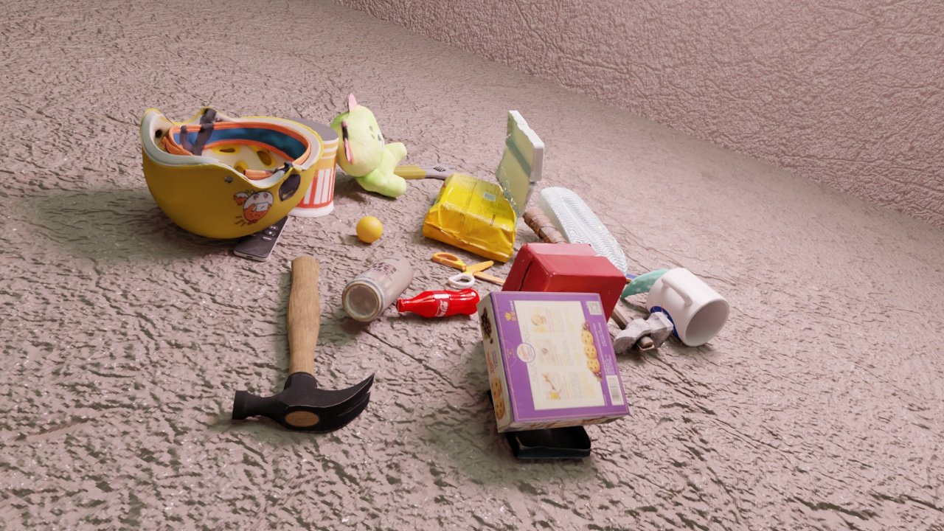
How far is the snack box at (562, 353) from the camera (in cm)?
73.4
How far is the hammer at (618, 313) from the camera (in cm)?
105.0
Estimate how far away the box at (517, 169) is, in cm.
117.4
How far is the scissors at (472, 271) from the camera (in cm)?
103.8
